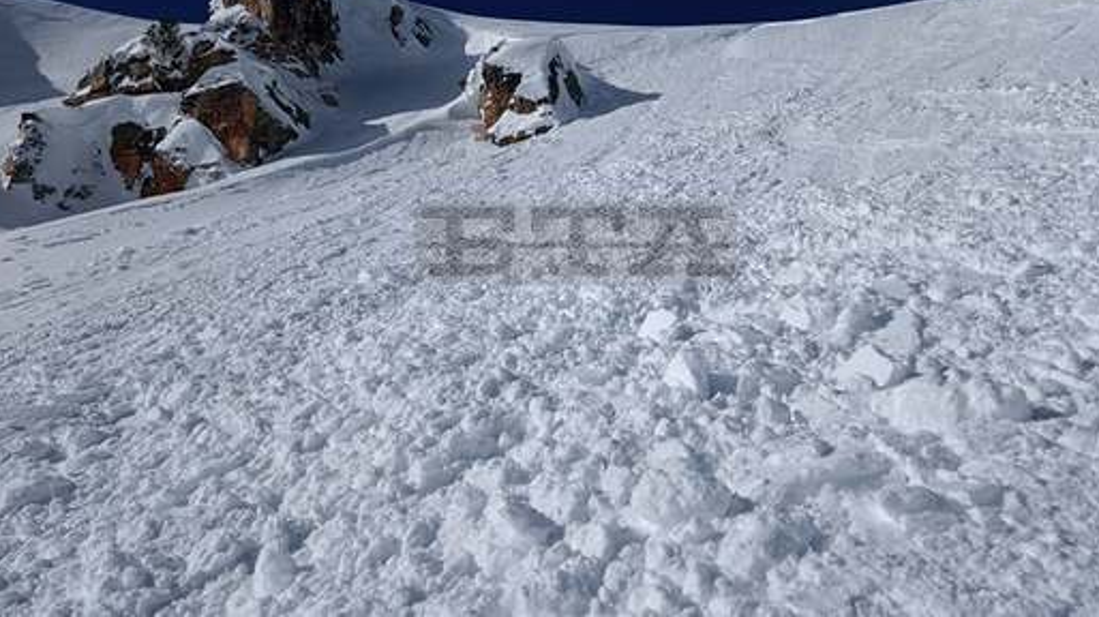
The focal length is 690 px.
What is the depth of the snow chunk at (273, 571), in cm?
405.1
